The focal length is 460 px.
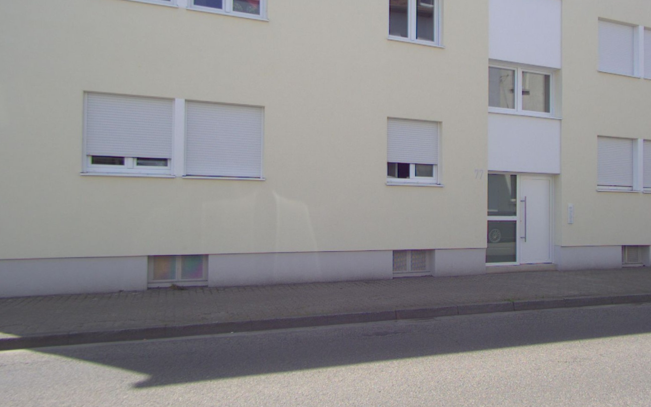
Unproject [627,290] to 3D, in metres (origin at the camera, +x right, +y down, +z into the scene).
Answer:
(5.18, 1.43, 7.66)

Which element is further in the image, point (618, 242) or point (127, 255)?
point (618, 242)

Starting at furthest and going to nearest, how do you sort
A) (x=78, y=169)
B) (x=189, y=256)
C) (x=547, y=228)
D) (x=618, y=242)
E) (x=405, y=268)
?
(x=618, y=242)
(x=547, y=228)
(x=405, y=268)
(x=189, y=256)
(x=78, y=169)

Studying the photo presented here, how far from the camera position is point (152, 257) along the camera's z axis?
26.0ft

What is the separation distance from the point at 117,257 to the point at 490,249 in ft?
24.5

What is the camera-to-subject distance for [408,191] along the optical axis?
915 cm

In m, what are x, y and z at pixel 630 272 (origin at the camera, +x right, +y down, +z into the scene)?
(6.02, 1.31, 8.80)

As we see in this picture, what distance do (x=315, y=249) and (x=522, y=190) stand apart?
510cm

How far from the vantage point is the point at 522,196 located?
1030cm

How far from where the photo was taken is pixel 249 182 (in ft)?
26.9

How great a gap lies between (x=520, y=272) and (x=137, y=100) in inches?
291

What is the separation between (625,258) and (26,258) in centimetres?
1253

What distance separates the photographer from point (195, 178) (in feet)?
26.0

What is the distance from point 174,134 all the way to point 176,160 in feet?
1.36

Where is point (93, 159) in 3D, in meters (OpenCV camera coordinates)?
(-3.65, -0.67, 7.42)

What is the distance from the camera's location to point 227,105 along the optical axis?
8.15 m

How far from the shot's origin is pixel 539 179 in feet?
34.5

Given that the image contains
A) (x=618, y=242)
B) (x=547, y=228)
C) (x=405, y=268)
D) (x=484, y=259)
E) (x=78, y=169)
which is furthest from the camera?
(x=618, y=242)

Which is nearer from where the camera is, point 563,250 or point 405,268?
point 405,268

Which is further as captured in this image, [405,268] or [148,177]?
[405,268]

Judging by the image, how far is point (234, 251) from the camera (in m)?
8.15

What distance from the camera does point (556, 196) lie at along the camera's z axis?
34.2ft

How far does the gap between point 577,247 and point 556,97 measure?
3424mm
